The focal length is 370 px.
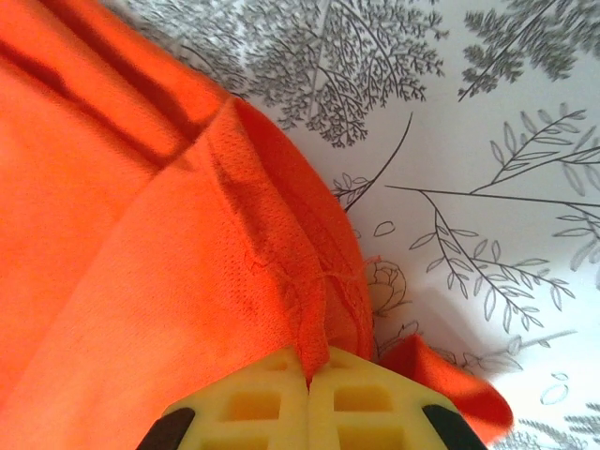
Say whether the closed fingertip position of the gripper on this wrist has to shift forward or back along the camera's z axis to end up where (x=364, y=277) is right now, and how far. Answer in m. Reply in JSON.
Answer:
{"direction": "forward", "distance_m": 0.022}

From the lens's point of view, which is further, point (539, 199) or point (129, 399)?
point (129, 399)

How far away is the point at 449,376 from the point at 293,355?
0.168 ft

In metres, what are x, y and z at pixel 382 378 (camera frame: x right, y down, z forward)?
(0.016, 0.031, 0.073)

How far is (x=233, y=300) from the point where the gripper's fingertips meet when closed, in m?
0.034

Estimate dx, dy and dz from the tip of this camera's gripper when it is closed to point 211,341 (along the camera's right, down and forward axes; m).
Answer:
(-0.032, 0.004, 0.031)

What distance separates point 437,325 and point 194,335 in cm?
8.1

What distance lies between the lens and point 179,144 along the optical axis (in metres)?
0.120

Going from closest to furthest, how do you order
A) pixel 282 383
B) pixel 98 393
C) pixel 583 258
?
pixel 282 383 → pixel 583 258 → pixel 98 393

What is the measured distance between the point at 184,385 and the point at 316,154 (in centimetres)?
9.6

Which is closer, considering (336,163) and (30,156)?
(336,163)

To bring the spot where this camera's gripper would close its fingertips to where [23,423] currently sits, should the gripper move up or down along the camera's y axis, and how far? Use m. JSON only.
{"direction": "down", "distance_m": 0.055}

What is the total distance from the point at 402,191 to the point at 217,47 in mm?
77

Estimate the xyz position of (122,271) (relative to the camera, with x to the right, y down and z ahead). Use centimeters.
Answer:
(-6.3, 1.6, 12.8)

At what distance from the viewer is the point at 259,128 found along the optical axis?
11.1 centimetres

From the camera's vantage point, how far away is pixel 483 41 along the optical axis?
0.098 m

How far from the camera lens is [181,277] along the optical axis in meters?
0.122

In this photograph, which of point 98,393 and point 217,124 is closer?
point 217,124

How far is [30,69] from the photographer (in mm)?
131

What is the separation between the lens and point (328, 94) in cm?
11.3

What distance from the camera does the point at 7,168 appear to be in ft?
0.472

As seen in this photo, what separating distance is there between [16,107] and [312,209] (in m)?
0.114

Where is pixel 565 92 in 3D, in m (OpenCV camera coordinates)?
(0.069, -0.035, 0.095)

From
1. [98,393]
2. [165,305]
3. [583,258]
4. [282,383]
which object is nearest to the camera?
[282,383]

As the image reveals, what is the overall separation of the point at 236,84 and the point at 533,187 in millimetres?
96

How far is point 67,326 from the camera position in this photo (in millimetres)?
143

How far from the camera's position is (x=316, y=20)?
0.110 metres
